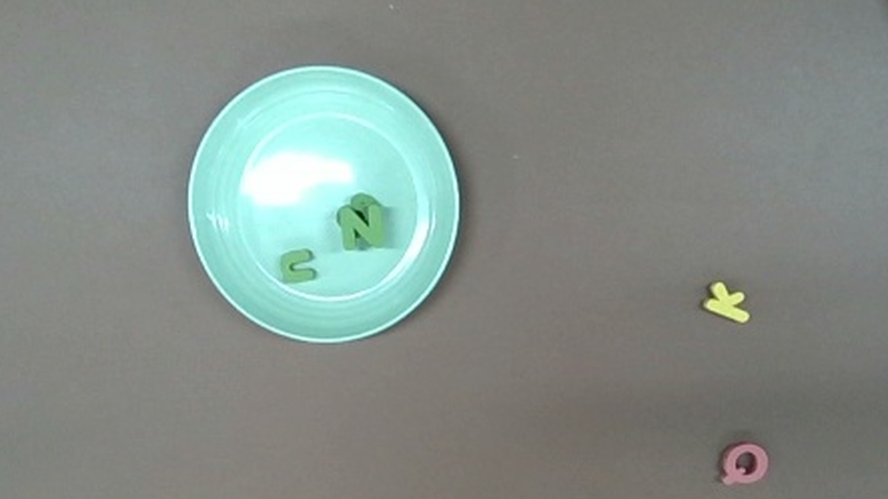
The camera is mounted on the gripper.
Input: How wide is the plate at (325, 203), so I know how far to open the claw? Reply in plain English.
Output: I'd say 7.8 inches.
